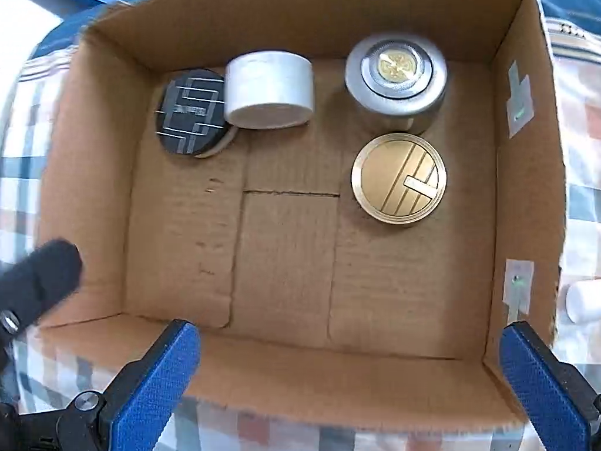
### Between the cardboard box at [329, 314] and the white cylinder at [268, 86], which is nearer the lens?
white cylinder

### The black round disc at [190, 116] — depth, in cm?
26.1

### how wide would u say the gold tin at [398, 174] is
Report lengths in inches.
2.5

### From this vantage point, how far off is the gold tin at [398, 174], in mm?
235

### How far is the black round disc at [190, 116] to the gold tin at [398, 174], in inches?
6.7

